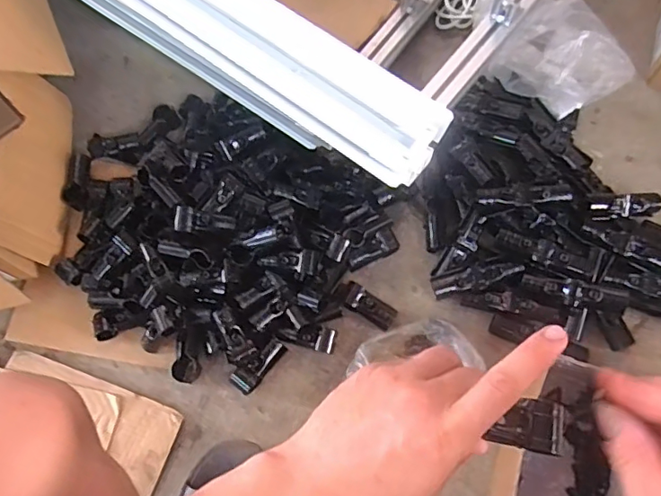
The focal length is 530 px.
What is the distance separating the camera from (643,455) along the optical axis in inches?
10.95

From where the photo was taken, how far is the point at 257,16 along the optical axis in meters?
0.78

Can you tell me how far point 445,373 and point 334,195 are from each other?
1.623 ft

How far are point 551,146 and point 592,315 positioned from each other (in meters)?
0.26

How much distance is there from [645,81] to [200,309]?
85.3 centimetres

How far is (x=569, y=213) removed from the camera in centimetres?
76.3

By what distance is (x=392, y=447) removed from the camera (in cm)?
28.8

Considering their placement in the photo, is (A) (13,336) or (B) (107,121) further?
(B) (107,121)

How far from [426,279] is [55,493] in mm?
552

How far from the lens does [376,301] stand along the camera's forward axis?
732 mm

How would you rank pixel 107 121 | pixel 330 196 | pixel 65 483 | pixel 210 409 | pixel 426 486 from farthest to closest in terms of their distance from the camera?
pixel 107 121, pixel 330 196, pixel 210 409, pixel 65 483, pixel 426 486

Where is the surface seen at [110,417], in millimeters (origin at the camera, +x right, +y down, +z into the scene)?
(-294, 226, 702)

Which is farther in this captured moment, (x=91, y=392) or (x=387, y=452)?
(x=91, y=392)

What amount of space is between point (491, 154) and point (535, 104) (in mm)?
118

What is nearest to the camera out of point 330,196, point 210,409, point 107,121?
point 210,409

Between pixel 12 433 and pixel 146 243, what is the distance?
426mm

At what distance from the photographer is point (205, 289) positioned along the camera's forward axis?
731 millimetres

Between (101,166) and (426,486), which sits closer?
(426,486)

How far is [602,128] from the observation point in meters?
0.88

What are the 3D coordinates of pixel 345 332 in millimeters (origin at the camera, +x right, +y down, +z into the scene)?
(21, 120, 744)

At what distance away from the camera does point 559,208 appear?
0.77 metres

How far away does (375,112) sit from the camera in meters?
0.67

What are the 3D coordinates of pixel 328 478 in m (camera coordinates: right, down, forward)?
(-0.001, 0.130, 0.296)
